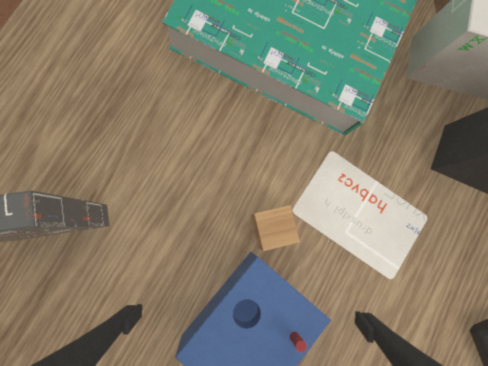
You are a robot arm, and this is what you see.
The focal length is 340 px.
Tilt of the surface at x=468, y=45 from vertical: 0°
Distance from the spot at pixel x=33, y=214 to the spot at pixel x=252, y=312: 5 inches
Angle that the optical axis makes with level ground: 81°
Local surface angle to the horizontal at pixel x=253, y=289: 0°
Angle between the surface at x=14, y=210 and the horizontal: 0°
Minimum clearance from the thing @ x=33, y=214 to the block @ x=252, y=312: 3 inches
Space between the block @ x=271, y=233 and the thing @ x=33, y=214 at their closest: 4 inches
